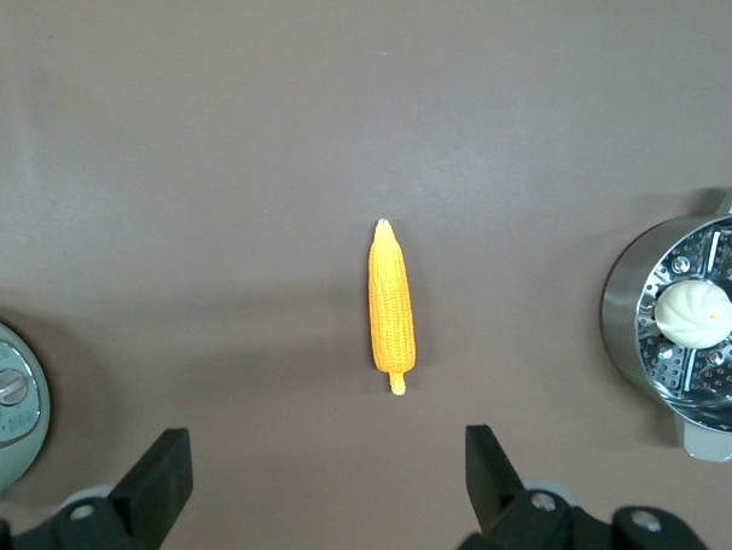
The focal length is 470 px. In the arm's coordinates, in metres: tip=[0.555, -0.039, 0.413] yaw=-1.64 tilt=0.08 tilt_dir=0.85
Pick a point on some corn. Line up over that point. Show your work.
Corn: at (394, 345)
Where the gripper would land: (369, 289)
Offset right in the image ≈ 0.029 m
Offset up in the image ≈ -0.062 m
Image right, in the arm's axes = (cos(yaw), sin(yaw)) = (cos(-1.64), sin(-1.64)) = (-0.069, -0.998)
Image up, in the arm's axes = (-sin(yaw), cos(yaw)) = (0.998, -0.069)
Move = offset right * image right + offset up * image up = 0.029 * (-0.069, -0.998) + (-0.062) * (0.998, -0.069) = (-0.064, -0.025) m
Goal = tip + move = (0.555, -0.039) + (-0.064, -0.025) = (0.491, -0.064) m
Distance to move = sqrt((-0.064)^2 + (-0.025)^2) = 0.069 m
Lined up to begin with (within 0.02 m)? 0.069 >= 0.02, so no
